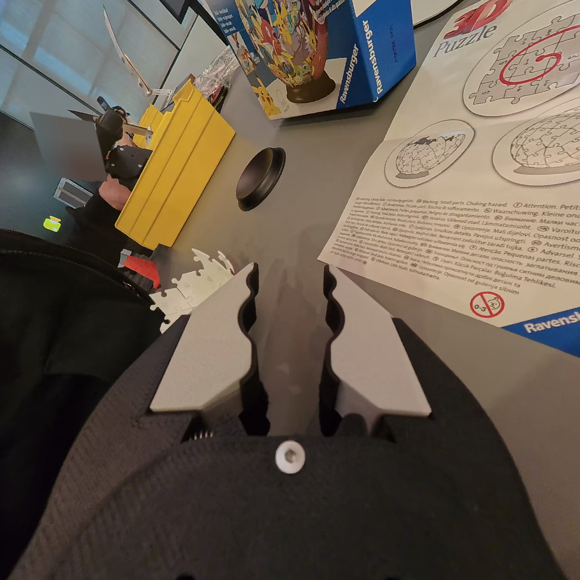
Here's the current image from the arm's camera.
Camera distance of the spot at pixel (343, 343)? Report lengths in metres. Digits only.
0.082

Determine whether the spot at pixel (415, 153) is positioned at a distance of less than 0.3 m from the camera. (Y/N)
Y

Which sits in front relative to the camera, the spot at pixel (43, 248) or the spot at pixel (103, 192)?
spot at pixel (43, 248)

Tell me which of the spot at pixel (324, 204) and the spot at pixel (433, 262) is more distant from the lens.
spot at pixel (324, 204)

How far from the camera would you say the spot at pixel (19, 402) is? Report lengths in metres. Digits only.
0.195

